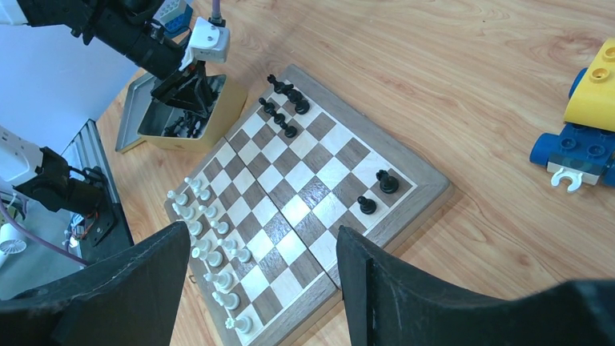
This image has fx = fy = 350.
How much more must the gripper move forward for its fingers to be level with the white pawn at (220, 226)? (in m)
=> 0.164 metres.
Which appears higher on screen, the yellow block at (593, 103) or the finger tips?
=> The yellow block at (593, 103).
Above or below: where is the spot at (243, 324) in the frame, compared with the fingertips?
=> Below.
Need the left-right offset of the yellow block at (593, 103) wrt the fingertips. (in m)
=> 0.212 metres right.
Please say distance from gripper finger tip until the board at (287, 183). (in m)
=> 0.264 metres.
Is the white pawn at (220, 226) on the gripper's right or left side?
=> Left.
